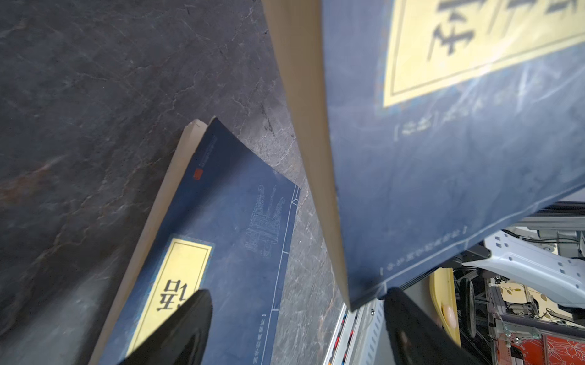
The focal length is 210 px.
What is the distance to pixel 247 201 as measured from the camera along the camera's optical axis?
7.16 inches

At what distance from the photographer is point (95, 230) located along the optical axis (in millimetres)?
125

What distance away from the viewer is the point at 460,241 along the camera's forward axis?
0.333 ft

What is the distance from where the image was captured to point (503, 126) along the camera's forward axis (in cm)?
7.0

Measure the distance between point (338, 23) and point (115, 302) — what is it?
0.174 meters

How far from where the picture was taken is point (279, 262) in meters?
0.209

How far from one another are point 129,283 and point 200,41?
0.183 meters

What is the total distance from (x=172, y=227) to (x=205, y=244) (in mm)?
27

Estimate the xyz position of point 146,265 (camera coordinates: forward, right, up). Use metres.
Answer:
(0.124, -0.085, -0.045)

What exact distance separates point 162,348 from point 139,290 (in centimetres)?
7.8

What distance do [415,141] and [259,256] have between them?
162 millimetres

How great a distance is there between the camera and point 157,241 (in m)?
0.128

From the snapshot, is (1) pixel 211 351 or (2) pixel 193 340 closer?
(2) pixel 193 340

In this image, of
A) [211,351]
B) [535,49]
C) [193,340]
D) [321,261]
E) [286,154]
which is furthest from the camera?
[321,261]

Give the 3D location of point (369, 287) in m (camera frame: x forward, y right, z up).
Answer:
(0.093, 0.034, -0.043)

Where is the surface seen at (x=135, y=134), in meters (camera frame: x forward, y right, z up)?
(0.144, -0.106, 0.031)

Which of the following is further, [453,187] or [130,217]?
[130,217]

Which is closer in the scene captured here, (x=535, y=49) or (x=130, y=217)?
(x=535, y=49)

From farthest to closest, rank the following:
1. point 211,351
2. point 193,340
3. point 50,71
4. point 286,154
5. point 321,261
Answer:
point 321,261 → point 286,154 → point 211,351 → point 50,71 → point 193,340

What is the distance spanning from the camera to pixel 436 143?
63 mm

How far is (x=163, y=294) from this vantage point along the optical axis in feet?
0.435

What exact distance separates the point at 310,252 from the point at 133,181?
0.191 metres

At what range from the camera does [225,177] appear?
16.2 cm
